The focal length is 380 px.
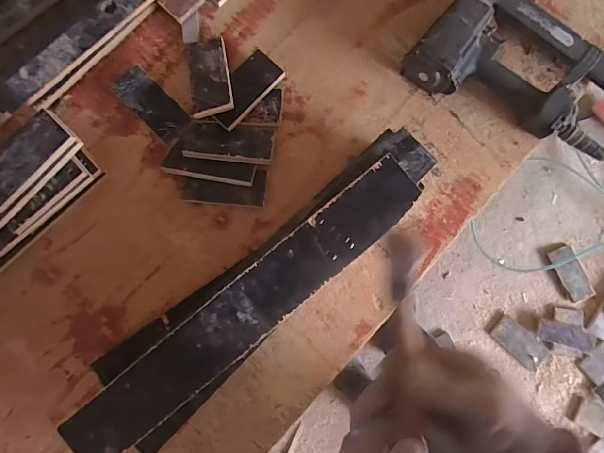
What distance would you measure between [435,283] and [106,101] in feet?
3.39

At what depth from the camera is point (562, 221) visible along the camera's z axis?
1.26 m

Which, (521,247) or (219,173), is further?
(521,247)

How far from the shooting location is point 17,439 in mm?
571

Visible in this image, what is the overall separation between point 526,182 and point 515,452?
1.19 m

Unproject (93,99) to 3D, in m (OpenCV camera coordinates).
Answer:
(-0.347, -0.212, 0.633)

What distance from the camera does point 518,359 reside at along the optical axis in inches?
47.29

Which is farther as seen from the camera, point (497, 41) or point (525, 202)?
point (525, 202)

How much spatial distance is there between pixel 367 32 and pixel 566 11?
34.2cm

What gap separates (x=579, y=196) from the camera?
4.159 ft

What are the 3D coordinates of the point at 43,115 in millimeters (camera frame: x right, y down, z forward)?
(-368, -158, 541)

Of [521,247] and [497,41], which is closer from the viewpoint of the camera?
[497,41]

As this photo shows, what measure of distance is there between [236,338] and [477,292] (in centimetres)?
98.5

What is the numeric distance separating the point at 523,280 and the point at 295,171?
0.98 meters

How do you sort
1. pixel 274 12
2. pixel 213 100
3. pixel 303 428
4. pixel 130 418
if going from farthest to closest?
pixel 303 428 → pixel 274 12 → pixel 213 100 → pixel 130 418

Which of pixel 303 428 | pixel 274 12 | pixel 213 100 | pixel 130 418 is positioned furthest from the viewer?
pixel 303 428

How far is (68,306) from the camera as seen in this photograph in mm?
594

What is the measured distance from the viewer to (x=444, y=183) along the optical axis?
0.62 metres

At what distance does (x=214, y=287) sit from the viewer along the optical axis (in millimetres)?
557

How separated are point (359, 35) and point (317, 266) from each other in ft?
1.32

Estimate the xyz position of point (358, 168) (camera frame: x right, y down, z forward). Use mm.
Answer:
(82, -84, 548)

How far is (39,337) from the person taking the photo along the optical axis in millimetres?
602

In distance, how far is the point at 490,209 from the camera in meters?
1.24
